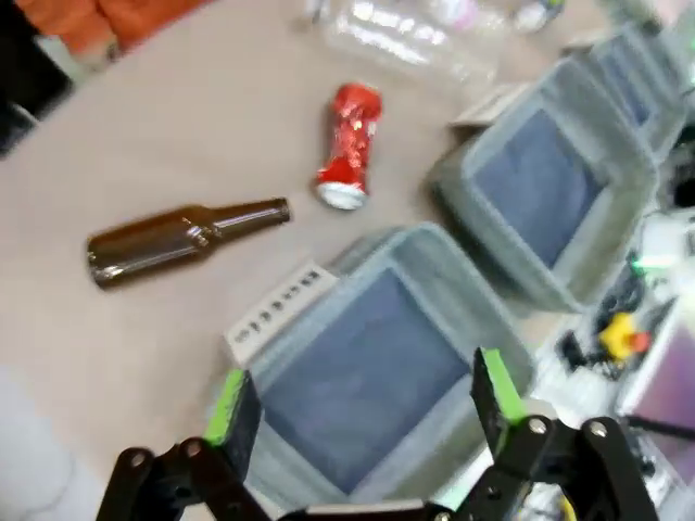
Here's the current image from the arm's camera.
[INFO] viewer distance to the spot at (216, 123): 38 centimeters.
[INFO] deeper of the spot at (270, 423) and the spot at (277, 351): The spot at (270, 423).
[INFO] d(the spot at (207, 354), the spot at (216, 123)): 24 centimeters.
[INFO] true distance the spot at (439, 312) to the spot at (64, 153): 45 centimeters.
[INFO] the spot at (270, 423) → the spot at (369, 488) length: 14 centimeters.
